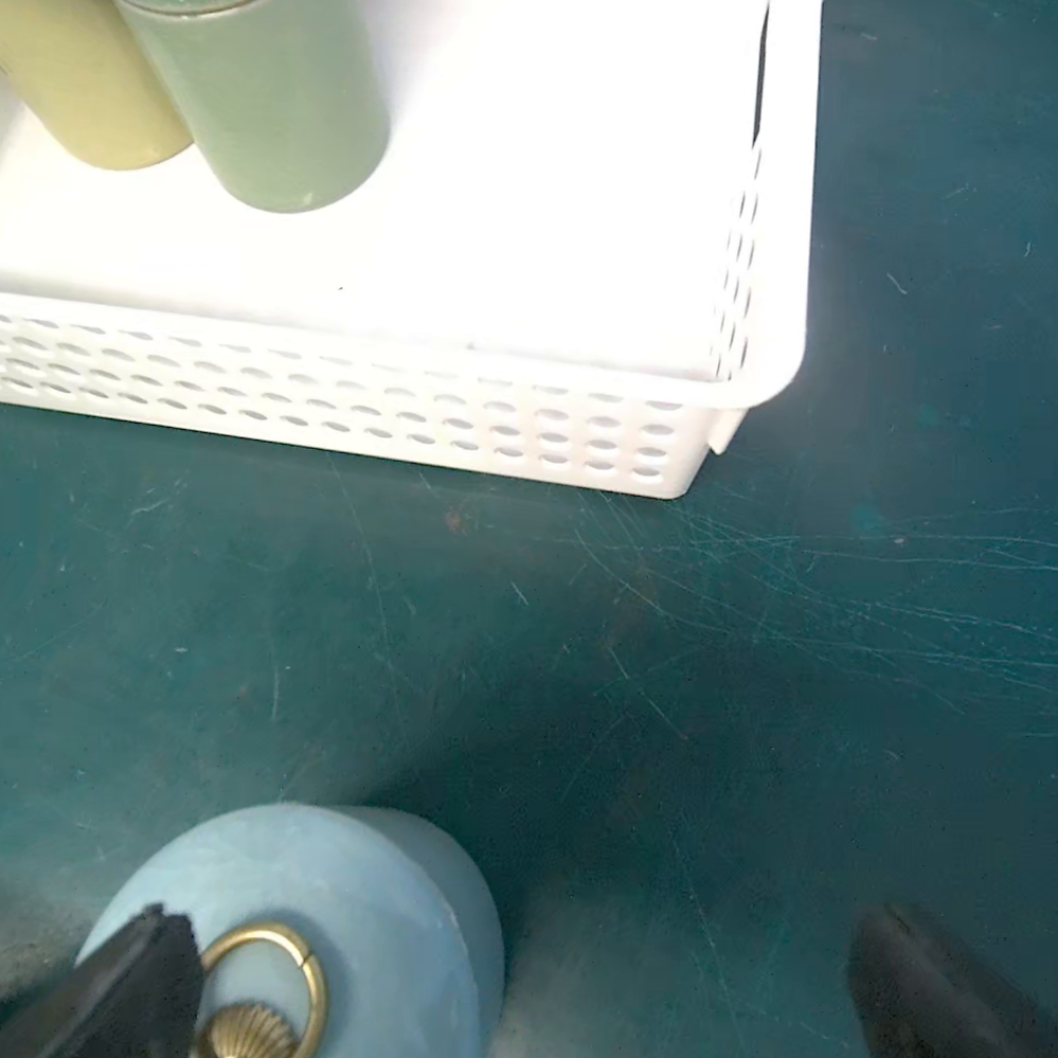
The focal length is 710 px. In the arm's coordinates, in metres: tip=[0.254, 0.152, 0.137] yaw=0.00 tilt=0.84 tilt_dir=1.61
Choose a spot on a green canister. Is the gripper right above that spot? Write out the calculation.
Green canister: at (247, 27)
Spot straight below the gripper: (533, 911)
Gap right in the picture ≈ -0.088 m
Gap up in the picture ≈ 0.243 m
Picture right, in the arm's axes = (cos(yaw), sin(yaw)) = (cos(0.00), sin(0.00)) = (1.000, 0.000)
Picture up, in the arm's axes = (-sin(yaw), cos(yaw)) = (0.000, 1.000)
Move = gap right · picture right + gap up · picture up = -0.088 · (1.000, 0.000) + 0.243 · (0.000, 1.000) = (-0.088, 0.243) m
Target = tip + move = (0.254, 0.152) + (-0.088, 0.243) = (0.166, 0.395) m
Length of the move = √((-0.088)² + 0.243²) = 0.258 m
Lined up (within 0.02 m)? 0.258 ≥ 0.02, so no
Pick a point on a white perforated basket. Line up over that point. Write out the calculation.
White perforated basket: at (536, 309)
Spot straight below the gripper: (533, 911)
Gap right in the picture ≈ 0.002 m
Gap up in the picture ≈ 0.205 m
Picture right, in the arm's axes = (cos(yaw), sin(yaw)) = (cos(0.00), sin(0.00)) = (1.000, 0.000)
Picture up, in the arm's axes = (-sin(yaw), cos(yaw)) = (0.000, 1.000)
Move = gap right · picture right + gap up · picture up = 0.002 · (1.000, 0.000) + 0.205 · (0.000, 1.000) = (0.002, 0.205) m
Target = tip + move = (0.254, 0.152) + (0.002, 0.205) = (0.256, 0.357) m
Length of the move = √(0.002² + 0.205²) = 0.205 m
Lined up before moving (within 0.02 m)? 0.205 ≥ 0.02, so no
